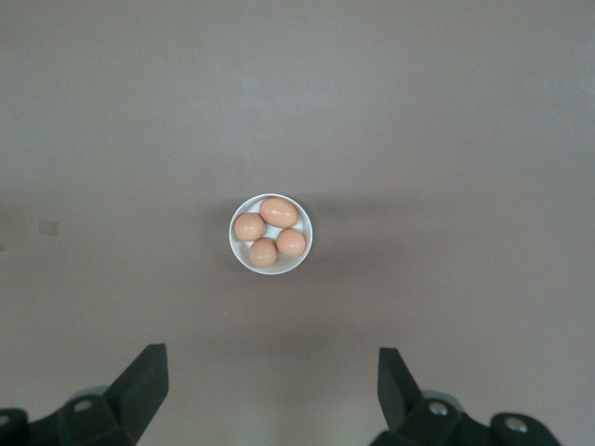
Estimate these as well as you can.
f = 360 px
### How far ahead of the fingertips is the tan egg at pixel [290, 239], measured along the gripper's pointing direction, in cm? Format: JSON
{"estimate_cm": 35.5}

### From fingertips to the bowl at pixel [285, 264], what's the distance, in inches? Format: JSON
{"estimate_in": 14.5}

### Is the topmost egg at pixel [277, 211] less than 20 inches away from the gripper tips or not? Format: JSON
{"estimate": true}

